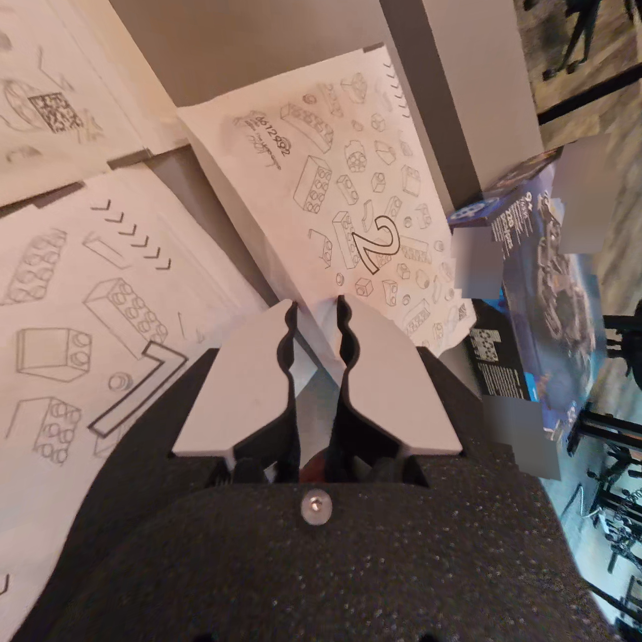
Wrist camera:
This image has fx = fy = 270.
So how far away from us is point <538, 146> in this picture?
310 mm
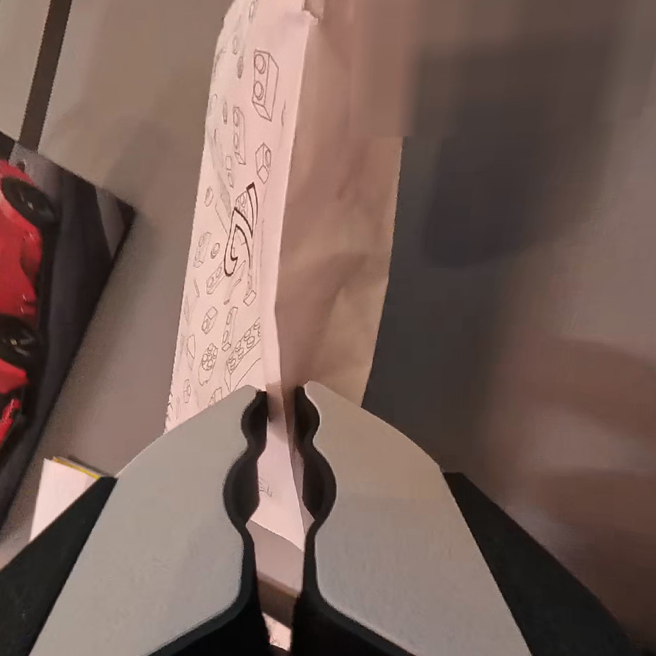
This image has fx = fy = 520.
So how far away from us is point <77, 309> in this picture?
318 mm
